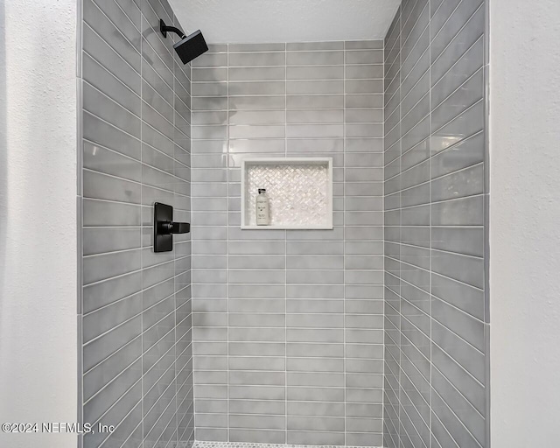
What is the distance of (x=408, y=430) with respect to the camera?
54.0 inches

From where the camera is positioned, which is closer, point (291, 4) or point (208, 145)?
point (291, 4)

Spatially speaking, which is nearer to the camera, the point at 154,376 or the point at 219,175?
the point at 154,376

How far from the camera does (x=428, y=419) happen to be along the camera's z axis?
3.72ft

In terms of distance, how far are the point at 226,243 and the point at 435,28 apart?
1.36 metres

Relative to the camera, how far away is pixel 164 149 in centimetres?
146

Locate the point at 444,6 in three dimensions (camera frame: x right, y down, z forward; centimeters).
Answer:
(51, -67, 101)

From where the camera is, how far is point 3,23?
0.82m

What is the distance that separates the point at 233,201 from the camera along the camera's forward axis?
1.86 m

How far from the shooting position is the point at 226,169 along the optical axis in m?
1.85

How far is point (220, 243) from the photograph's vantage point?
1858 mm

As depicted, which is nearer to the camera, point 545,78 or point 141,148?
point 545,78

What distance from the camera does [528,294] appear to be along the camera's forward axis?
635mm

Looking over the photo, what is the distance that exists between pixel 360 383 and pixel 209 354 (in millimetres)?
857

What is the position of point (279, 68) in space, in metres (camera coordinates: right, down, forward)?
(0.00, -0.86, 1.83)

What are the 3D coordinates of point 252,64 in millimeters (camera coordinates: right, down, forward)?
(-154, -891, 1834)

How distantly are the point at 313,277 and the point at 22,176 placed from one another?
4.52 feet

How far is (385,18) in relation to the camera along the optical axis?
162 centimetres

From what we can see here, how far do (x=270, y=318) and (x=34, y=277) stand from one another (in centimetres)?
123

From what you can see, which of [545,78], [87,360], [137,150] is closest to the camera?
[545,78]

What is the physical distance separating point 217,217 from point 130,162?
78cm

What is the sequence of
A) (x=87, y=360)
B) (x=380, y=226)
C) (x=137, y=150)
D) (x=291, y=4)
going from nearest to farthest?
1. (x=87, y=360)
2. (x=137, y=150)
3. (x=291, y=4)
4. (x=380, y=226)

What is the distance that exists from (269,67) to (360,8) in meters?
0.54
